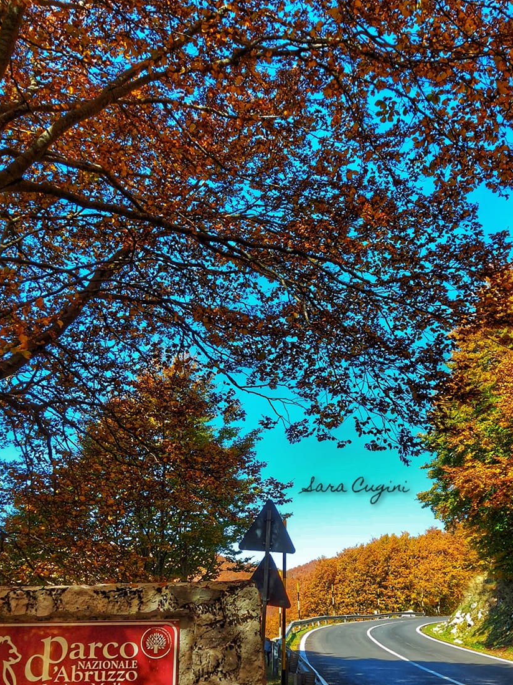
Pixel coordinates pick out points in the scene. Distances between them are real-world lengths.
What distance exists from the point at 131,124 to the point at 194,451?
4.62 m

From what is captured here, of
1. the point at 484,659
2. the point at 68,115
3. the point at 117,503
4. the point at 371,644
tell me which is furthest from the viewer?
the point at 371,644

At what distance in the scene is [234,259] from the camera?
6.33 m

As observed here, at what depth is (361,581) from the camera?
68961 mm

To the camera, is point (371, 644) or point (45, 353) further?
point (371, 644)

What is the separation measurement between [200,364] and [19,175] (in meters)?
2.87

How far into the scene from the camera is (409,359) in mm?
6443

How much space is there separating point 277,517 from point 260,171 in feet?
18.6

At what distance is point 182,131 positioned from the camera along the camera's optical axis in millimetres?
7683

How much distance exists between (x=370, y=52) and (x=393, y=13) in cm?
77

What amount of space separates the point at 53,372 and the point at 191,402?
2201 mm

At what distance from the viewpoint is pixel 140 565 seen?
992 centimetres

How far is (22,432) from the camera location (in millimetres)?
8183

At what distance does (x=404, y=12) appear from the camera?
6.06m

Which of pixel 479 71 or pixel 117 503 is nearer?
pixel 479 71

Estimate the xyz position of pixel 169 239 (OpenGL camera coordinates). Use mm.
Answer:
(-985, 1153, -7549)

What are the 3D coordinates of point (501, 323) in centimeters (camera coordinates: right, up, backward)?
(255, 18, -608)

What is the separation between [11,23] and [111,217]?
7.50 ft

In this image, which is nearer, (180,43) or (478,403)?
(180,43)

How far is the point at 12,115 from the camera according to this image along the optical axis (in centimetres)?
571

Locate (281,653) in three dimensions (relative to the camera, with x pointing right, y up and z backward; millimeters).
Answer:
(618, -7880, -14205)

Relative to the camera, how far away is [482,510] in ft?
64.8

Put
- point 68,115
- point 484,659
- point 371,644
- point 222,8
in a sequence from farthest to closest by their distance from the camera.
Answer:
point 371,644 > point 484,659 > point 222,8 > point 68,115
